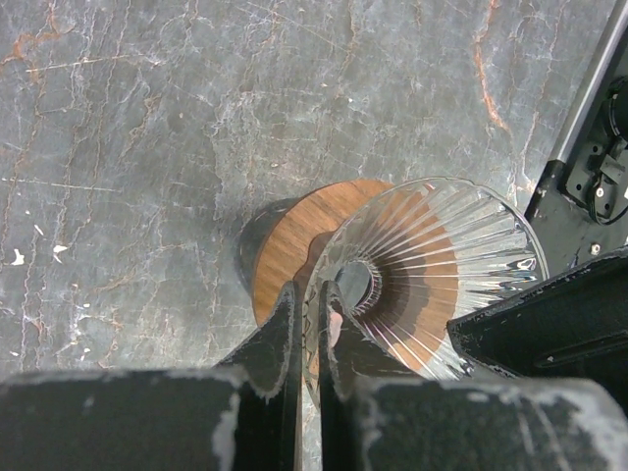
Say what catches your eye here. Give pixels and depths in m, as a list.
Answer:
- desk (91,147): 0.286 m

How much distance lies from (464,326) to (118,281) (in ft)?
0.775

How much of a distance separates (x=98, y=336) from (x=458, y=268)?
0.245 meters

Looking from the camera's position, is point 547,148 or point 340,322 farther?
point 547,148

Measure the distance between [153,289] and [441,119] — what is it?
0.266m

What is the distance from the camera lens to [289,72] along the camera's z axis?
319 millimetres

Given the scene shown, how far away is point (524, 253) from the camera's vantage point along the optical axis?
18.3cm

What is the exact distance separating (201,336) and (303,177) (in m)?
0.142

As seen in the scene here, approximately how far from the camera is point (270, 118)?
0.317 m

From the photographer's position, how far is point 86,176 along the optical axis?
286 millimetres

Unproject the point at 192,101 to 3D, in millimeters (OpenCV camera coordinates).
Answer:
(-86, -95, 302)

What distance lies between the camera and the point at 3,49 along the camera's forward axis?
0.882 feet

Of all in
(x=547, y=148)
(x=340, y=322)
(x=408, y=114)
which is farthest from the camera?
(x=547, y=148)

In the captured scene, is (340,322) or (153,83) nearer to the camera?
(340,322)

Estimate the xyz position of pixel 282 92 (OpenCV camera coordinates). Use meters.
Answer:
(-0.024, -0.107, 0.319)

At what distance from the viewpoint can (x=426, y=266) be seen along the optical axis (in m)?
0.197

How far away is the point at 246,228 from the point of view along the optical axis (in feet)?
1.044

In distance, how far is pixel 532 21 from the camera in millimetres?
375
